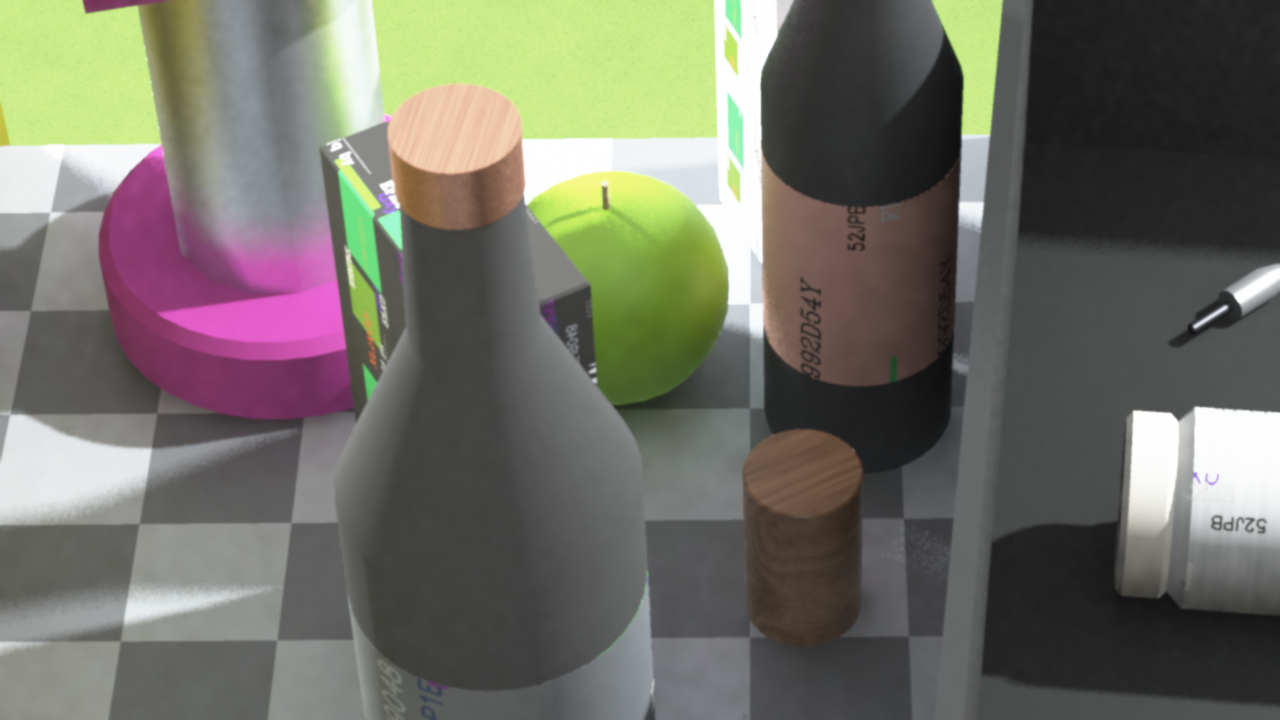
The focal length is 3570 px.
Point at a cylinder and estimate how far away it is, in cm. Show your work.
Pixel: (803, 537)
Opposite edges: (802, 429), (802, 646)
Size in the image = 646 − 429 = 217 px
True size ≈ 6.8 cm
Depth = focal length × true size / size in the image = 3570 × 6.8 / 217 = 111.9 cm
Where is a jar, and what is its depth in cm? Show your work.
Pixel: (1201, 510)
Opposite edges: (1196, 608), (1208, 408)
Size in the image = √((1208 − 1196)² + (608 − 408)²) = 200 px
True size ≈ 5.9 cm
Depth = focal length × true size / size in the image = 3570 × 5.9 / 200 = 105.3 cm
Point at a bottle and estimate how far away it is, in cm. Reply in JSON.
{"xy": [488, 463], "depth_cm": 83.8}
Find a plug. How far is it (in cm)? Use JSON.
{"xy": [1242, 297], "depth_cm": 115.8}
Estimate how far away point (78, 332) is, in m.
1.183
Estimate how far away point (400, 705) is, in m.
0.894
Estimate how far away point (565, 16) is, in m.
2.675
